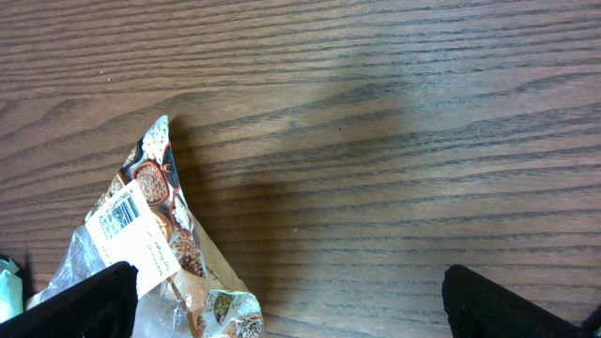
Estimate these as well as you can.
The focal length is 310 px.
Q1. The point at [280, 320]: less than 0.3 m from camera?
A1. yes

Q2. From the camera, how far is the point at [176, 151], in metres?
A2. ~0.173 m

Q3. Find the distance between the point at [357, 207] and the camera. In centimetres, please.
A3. ~15.2 cm

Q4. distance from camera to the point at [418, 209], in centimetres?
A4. ~14.5 cm

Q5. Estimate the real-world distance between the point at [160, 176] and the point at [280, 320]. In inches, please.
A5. ~4.0 in

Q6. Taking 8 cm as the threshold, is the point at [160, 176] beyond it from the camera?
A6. yes

